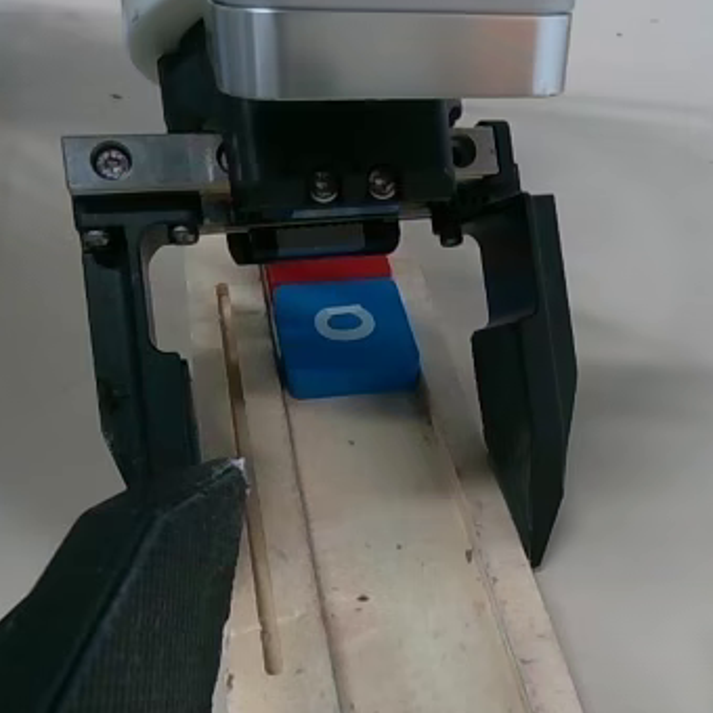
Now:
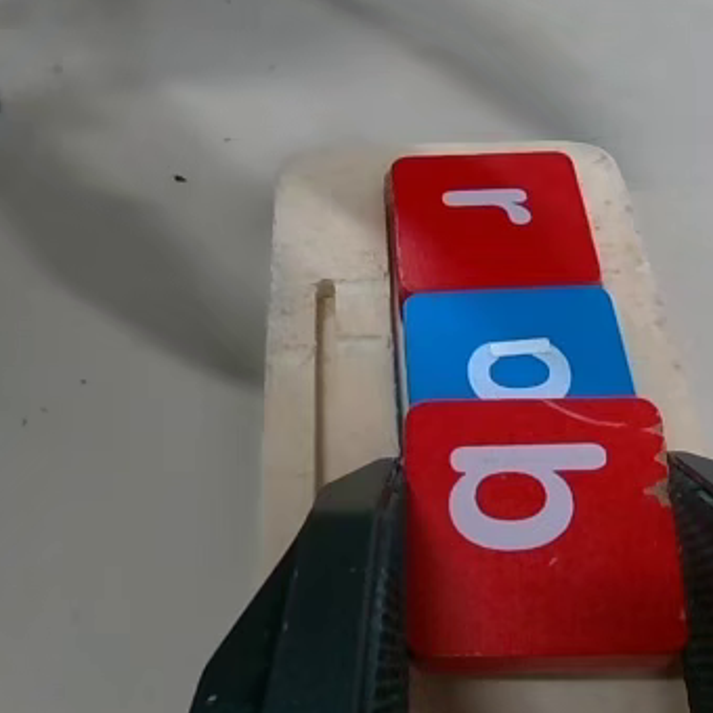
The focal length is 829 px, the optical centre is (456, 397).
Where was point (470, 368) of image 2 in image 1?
[319, 324]
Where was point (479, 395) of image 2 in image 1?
[327, 337]
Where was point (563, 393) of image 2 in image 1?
[373, 329]
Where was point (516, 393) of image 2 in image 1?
[348, 333]
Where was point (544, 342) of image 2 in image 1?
[358, 307]
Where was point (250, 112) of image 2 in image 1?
hidden
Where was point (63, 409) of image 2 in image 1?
[71, 390]
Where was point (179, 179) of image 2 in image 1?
hidden
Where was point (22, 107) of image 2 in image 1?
out of view
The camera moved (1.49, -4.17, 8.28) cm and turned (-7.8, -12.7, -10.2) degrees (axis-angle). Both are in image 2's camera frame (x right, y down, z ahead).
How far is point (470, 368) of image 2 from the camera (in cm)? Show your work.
Same point in image 1: (319, 324)
Lens distortion: small
Corrected for the turn = (319, 324) rotated by (7.8, 12.7, 10.2) degrees = (528, 202)
Disparity in y = 202 − 368 = -166 px
Pixels from centre = 202 − 397 = -195 px
Depth = (focal length × move down − pixels from centre × move ahead) ÷ disparity = (829 × (-4.17) − (-195) × 8.28) ÷ (-166) = (-3456.93 − (-1614.6)) ÷ (-166) = -1842.33 ÷ (-166) = 11.1 cm
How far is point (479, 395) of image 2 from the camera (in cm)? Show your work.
Same point in image 1: (327, 337)
Lens distortion: small
Corrected for the turn = (327, 337) rotated by (7.8, 12.7, 10.2) degrees = (533, 217)
Disparity in y = 217 − 395 = -178 px
Pixels from centre = 217 − 397 = -180 px
Depth = (focal length × move down − pixels from centre × move ahead) ÷ disparity = (829 × (-4.17) − (-180) × 8.28) ÷ (-178) = (-3456.93 − (-1490.4)) ÷ (-178) = -1966.53 ÷ (-178) = 11.0 cm
